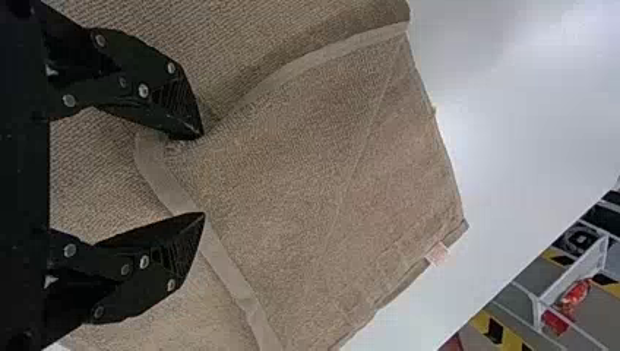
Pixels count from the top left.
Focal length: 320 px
Of the towel at x=307, y=160 and pixel x=29, y=116, nearest the camera position is pixel x=29, y=116.
Pixel x=503, y=85 is at a depth of 33.4 cm.
Along the camera's viewing axis, pixel x=250, y=110 is 21.6 cm out.
The distance from the camera to pixel x=315, y=185 exceeds that to pixel x=40, y=88 by 15.5 cm.
Between pixel x=416, y=79 and pixel x=100, y=158, the one lying at greater depth is pixel x=416, y=79.
Measured point to point, pixel x=250, y=110 and the towel at x=307, y=160 are 6.0 cm apart.
The straight-line distance between pixel x=29, y=116 and pixel x=40, y=88 is 1.0 cm.
As the crow flies, pixel x=416, y=79 to pixel x=100, y=158 is 24.2 cm.
